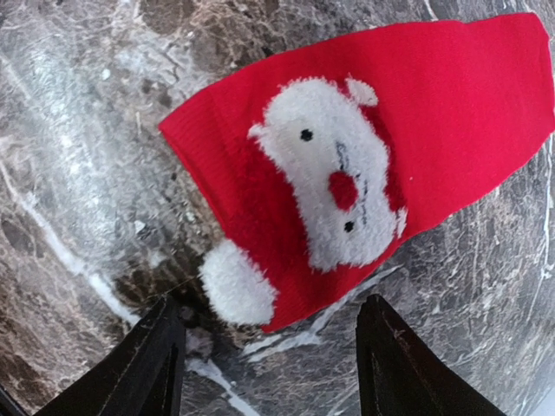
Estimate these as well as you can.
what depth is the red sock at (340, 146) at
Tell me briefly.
About 81 millimeters from the camera.
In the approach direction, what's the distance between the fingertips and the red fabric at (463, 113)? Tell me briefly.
Roughly 54 millimeters ahead of the tips.
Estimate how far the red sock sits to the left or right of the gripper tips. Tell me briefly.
Roughly 19 millimeters to the right for the red sock.
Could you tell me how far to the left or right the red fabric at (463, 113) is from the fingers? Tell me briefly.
Best guess: 77 millimeters to the right.
